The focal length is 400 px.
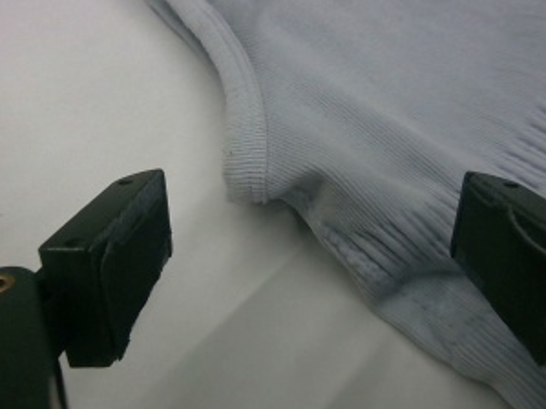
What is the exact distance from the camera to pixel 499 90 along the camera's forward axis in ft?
0.504

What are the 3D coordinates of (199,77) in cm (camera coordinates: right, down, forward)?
(-3.3, -5.8, 18.3)

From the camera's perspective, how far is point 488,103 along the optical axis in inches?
5.96

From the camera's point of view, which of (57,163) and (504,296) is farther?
(57,163)

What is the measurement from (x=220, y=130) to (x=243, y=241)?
5.3 cm

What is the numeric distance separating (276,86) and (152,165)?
58 mm

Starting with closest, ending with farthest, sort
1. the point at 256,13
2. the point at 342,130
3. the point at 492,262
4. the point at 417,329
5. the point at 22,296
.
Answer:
the point at 22,296
the point at 492,262
the point at 417,329
the point at 342,130
the point at 256,13

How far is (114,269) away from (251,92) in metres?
0.096

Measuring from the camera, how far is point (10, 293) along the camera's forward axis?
6.7cm

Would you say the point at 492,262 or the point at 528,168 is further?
the point at 528,168

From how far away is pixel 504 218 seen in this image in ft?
0.272

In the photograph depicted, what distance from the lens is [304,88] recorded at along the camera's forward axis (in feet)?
0.521

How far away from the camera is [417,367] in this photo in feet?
0.354

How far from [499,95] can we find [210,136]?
11.5 centimetres

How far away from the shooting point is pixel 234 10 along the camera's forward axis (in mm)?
192

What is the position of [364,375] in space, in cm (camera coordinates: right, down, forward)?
(2.5, 4.7, 10.8)

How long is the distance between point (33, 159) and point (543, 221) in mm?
175

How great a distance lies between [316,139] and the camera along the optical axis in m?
0.140

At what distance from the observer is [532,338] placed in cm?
7.6

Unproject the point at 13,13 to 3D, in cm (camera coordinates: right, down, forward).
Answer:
(-14.5, -10.7, 22.6)

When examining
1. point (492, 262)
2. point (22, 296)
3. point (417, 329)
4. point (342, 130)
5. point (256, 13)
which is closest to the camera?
point (22, 296)

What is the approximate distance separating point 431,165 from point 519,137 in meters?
0.039

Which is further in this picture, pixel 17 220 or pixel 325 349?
pixel 17 220
